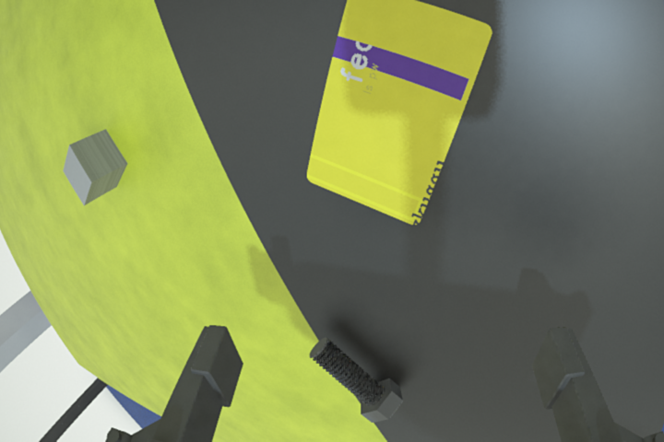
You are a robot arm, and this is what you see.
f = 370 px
Q1. Tell me the sideways offset of the bolt @ 359,381 relative to the end effector. (Unit: cm) Format: JSON Count right as positive.
A1. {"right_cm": -1.6}

Q2. Tell me the sideways offset of the card @ 394,102 relative to the end effector. (Unit: cm) Format: JSON Use signs: + is right.
A2. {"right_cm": 0.2}

Q3. Tell me the sideways offset of the cube @ 94,166 relative to the end effector. (Unit: cm) Format: JSON Positive means right.
A3. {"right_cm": -18.4}

